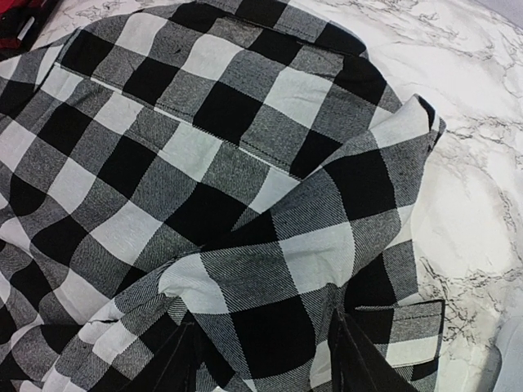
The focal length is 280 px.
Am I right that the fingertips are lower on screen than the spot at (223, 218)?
yes
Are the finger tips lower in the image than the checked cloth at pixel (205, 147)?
yes
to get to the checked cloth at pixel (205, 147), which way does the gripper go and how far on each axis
left by 1.4 in, up by 1.3 in, forward by 5.0 in
